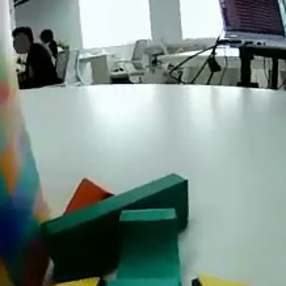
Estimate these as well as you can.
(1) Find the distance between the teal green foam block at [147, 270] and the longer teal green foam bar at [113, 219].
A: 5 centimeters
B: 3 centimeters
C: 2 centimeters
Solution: B
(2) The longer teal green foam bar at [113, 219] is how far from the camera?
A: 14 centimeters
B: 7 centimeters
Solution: A
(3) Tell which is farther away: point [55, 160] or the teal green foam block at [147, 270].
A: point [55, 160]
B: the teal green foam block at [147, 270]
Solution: A
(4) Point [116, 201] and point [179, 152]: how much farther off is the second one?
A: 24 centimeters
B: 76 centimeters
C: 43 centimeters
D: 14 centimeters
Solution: D
